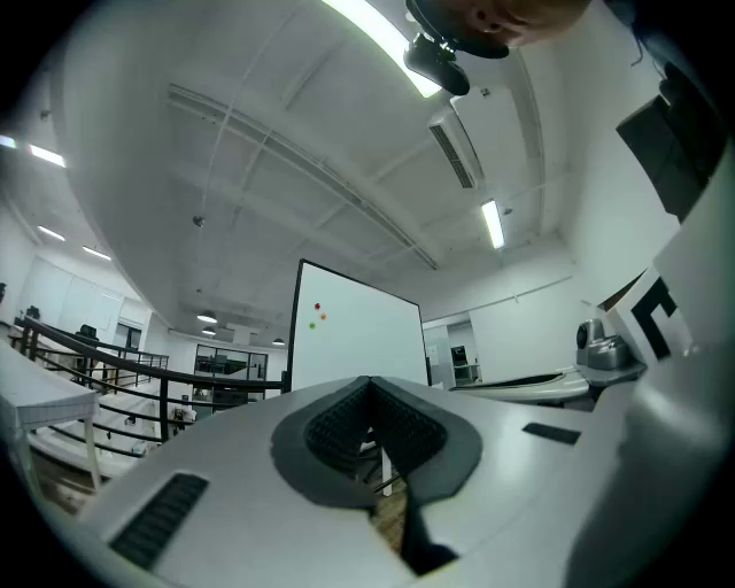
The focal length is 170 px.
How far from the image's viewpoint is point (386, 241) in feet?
11.025

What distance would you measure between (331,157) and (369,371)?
87.70 inches

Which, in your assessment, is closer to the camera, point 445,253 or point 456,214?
point 456,214

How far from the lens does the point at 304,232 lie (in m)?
2.902

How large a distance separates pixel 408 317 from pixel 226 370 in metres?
5.842

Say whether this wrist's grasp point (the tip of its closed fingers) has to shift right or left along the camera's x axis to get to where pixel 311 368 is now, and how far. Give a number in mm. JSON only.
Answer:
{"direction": "left", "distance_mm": 262}

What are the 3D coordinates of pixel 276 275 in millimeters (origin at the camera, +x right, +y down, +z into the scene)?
(-2218, -443, 3893)

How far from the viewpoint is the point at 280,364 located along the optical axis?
4494mm

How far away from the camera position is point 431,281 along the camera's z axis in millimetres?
4132

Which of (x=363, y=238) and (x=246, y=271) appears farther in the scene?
(x=246, y=271)

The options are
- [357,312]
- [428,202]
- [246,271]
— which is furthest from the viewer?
[246,271]

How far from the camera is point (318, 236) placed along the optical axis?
304.9 cm

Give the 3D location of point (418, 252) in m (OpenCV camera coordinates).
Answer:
(1.059, -0.867, 3.503)

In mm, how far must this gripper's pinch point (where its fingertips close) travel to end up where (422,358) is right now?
1460

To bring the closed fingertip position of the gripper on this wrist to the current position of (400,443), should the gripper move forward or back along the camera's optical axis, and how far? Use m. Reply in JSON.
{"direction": "back", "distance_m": 0.039}

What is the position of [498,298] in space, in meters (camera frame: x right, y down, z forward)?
(2.747, 0.098, 3.138)

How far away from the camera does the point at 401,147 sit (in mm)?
1711

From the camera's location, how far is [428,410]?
0.060 meters

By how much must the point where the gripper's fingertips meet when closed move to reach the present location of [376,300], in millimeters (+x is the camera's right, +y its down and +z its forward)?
(48, -5, 1094)

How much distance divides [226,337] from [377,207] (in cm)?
589.0

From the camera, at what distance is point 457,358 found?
464.8cm

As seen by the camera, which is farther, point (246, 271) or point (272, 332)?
point (272, 332)

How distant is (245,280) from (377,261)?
3.340m

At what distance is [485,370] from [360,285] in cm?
358.3

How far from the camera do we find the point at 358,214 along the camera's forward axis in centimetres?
271.4

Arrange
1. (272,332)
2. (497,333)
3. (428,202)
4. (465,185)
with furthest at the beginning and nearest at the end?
(272,332), (497,333), (428,202), (465,185)

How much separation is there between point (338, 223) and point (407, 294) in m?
2.495
